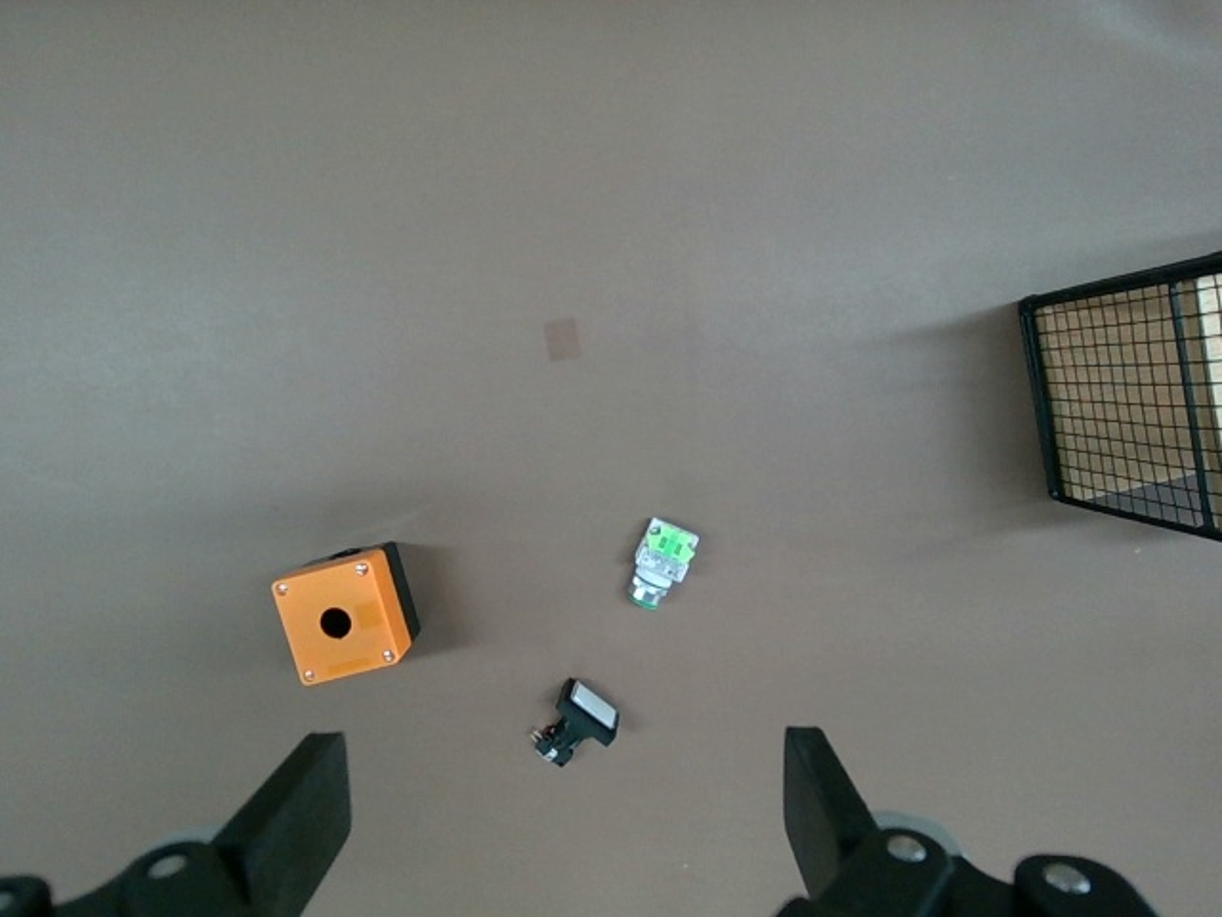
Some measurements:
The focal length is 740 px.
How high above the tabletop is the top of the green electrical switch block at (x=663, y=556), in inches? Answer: Around 1.1 inches
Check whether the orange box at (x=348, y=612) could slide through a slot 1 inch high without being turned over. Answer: Nope
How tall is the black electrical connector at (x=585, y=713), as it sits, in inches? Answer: Around 1.2 inches
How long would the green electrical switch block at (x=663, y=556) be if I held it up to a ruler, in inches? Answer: Around 2.6 inches
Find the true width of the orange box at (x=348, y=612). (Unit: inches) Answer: Around 3.4 inches
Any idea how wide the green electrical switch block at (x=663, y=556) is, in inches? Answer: Around 1.5 inches
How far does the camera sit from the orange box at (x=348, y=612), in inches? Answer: Around 20.0 inches
